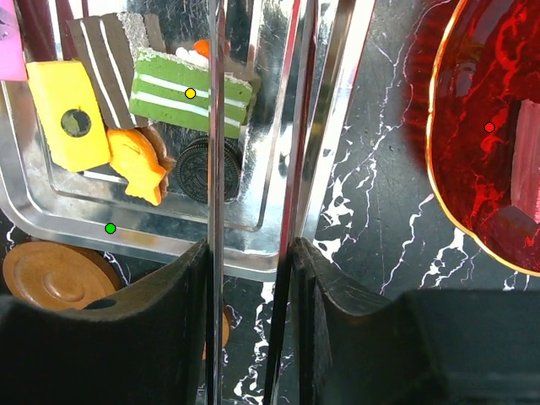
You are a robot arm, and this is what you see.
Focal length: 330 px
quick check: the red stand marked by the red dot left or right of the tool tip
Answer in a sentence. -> In this image, the red stand marked by the red dot sits on the gripper's right.
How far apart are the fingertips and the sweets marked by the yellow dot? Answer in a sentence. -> The distance from the fingertips to the sweets marked by the yellow dot is 9.3 cm.
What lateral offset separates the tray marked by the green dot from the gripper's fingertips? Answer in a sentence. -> The left/right displacement of the tray marked by the green dot relative to the tool tip is 12.8 cm left.
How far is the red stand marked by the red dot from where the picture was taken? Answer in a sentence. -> The red stand marked by the red dot is at a depth of 21.3 cm.
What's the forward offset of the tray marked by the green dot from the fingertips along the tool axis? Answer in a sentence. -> Counting only the direction the gripper points, the tray marked by the green dot is ahead of the jaw tips by 8.5 cm.
